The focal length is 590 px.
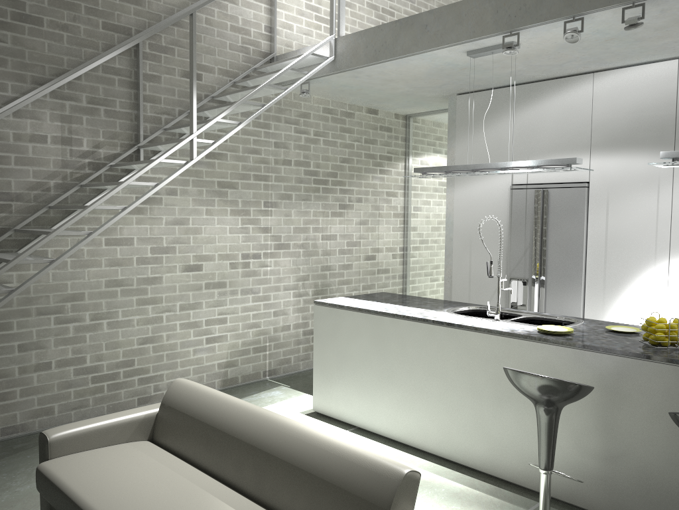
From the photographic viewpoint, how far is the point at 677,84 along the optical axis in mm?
4698

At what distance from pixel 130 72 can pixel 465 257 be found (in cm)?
366

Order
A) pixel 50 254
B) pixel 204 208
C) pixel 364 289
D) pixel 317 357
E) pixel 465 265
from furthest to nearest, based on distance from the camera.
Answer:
pixel 364 289, pixel 465 265, pixel 204 208, pixel 317 357, pixel 50 254

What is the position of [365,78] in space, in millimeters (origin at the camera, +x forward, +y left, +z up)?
(5560, -241, 1665)

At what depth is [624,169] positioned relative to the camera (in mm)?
5000

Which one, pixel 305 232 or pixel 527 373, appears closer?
pixel 527 373

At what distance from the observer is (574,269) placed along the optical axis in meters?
5.30

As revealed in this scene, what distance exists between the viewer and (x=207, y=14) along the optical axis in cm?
541

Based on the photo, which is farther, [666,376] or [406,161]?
[406,161]

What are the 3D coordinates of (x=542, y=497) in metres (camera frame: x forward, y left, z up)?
(3.13, -1.08, -1.29)

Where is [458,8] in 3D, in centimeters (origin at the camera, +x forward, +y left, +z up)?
(437, -88, 183)

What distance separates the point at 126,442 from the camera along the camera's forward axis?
3.37m

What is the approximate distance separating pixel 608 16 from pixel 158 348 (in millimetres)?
4350

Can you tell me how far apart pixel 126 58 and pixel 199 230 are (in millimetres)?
1590

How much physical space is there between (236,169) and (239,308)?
1.36 metres

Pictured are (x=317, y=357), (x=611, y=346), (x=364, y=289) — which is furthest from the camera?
(x=364, y=289)

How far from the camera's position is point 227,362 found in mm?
5771

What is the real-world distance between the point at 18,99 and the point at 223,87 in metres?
1.79

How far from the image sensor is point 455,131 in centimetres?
620

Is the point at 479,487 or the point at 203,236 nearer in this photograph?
the point at 479,487

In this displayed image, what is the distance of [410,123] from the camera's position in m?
7.43

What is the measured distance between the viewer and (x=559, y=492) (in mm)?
3525

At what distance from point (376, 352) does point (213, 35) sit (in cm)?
328
